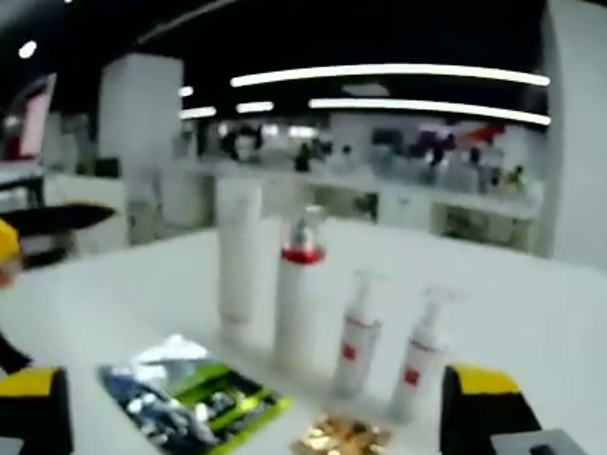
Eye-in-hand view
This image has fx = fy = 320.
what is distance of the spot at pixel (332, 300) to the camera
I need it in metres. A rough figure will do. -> ~0.49 m
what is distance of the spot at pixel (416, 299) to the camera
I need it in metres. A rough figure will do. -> ~0.51 m
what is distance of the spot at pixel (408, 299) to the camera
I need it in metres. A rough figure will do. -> ~0.51 m
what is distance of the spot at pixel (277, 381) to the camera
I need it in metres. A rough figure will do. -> ~0.30 m
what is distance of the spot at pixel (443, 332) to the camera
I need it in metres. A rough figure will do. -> ~0.23 m
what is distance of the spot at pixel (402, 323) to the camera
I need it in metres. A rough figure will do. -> ~0.43 m
